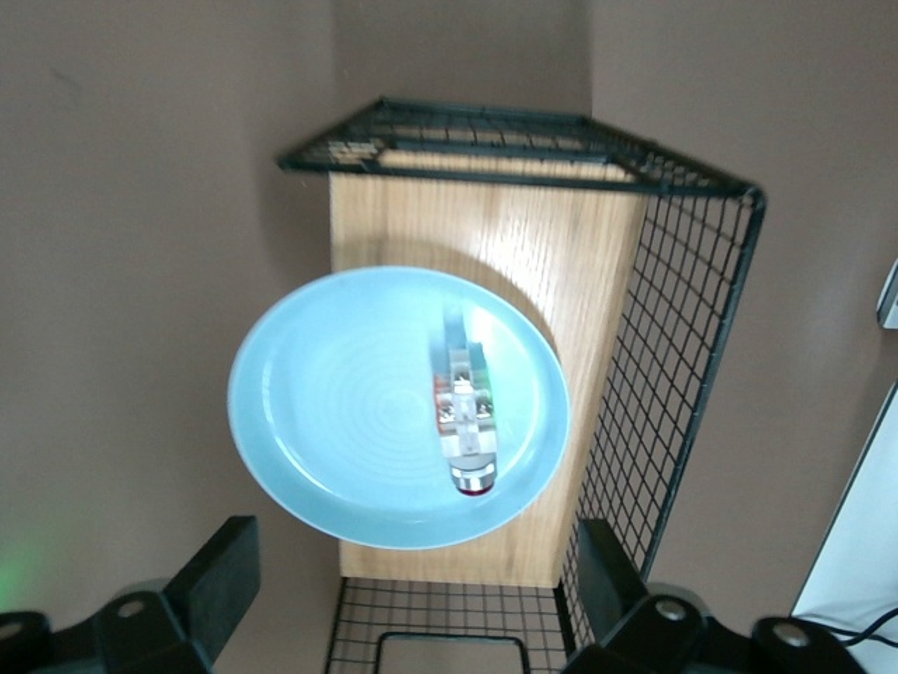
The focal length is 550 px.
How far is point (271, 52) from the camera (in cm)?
37.2
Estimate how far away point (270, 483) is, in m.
0.320
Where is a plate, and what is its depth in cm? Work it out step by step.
Position in the image: (331, 413)
Endpoints: (229, 407), (568, 407)
Apparent size = 568 - 229 = 339 px
Real size ≈ 18.4 cm
Depth = focal length · real size / apparent size = 550 · 18.4 / 339 = 29.9 cm
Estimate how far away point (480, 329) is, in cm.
29.1
